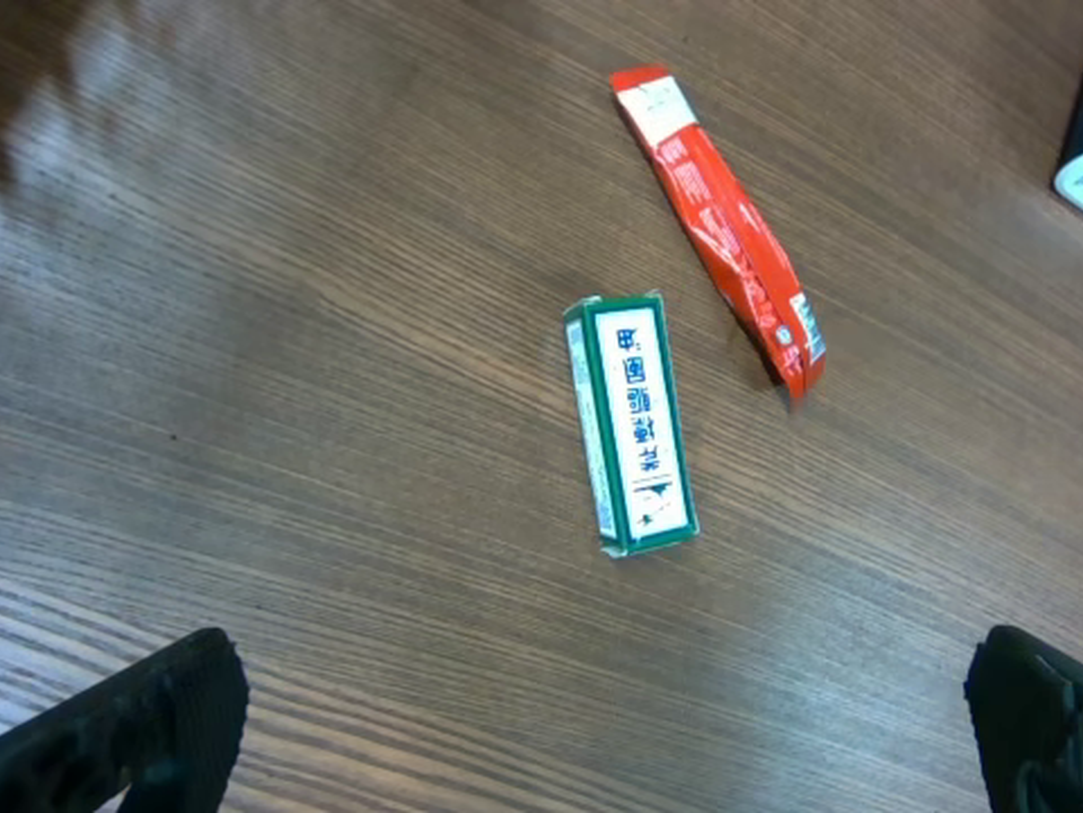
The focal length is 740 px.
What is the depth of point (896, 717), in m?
0.341
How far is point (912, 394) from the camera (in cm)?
35.1
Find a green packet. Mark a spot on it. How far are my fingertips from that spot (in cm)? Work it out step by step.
Where the fingertips would meet: at (604, 667), depth: about 9.5 cm
Green packet: at (617, 335), depth: about 27.1 cm
Ahead = object depth - fingertip depth = 27.1 - 9.5 = 17.6 cm
Right of the fingertips: about 0.3 cm
Down from the fingertips: about -6.1 cm
Distance = sqrt(ahead^2 + right^2 + down^2) = sqrt(17.6^2 + 0.3^2 + (-6.1)^2) = 18.6 cm
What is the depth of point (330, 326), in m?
0.266
